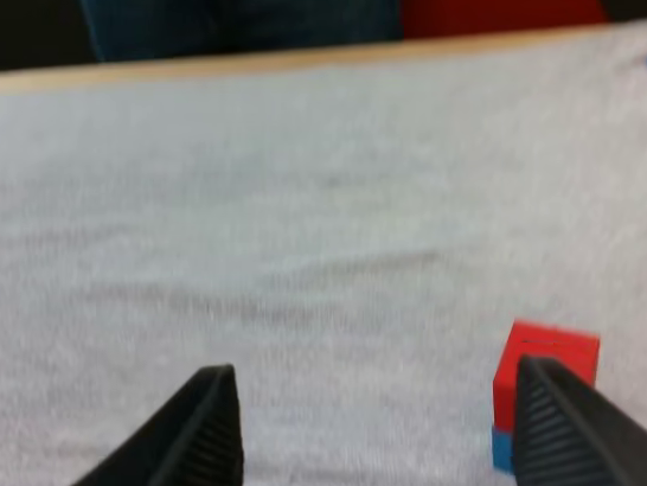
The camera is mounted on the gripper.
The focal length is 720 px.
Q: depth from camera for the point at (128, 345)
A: 48 centimeters.
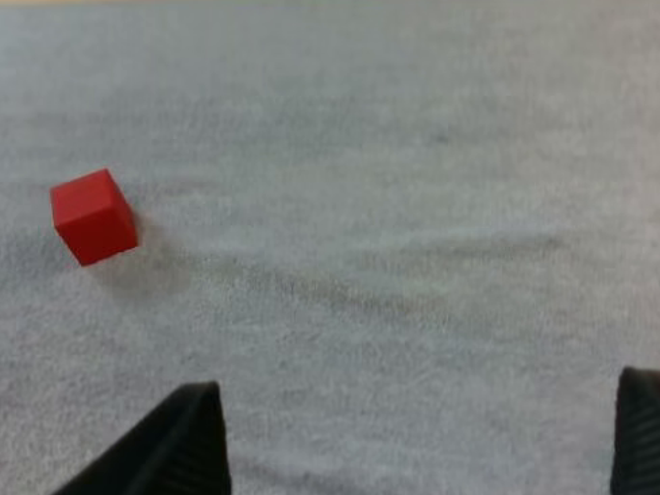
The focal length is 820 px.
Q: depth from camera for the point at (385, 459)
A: 41 centimeters.
